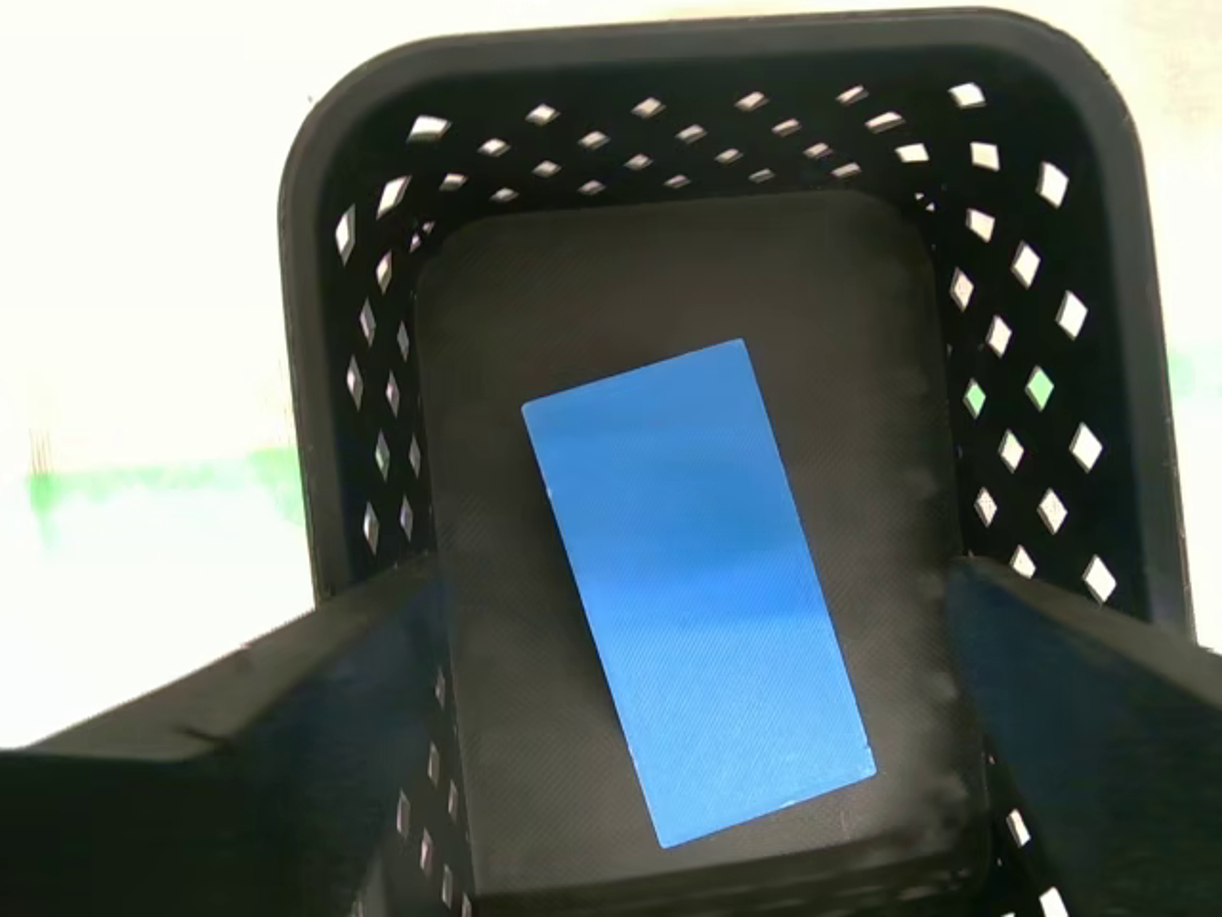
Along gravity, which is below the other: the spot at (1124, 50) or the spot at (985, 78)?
The spot at (1124, 50).
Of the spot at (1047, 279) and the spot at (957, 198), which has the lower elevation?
The spot at (957, 198).
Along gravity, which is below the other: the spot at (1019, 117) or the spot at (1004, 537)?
The spot at (1004, 537).
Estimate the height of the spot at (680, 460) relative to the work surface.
About 0.045 metres.
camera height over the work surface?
About 0.171 metres.
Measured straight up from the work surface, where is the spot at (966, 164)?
About 0.027 metres.
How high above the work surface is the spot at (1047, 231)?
About 0.041 metres.
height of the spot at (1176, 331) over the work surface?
About 0.000 metres.
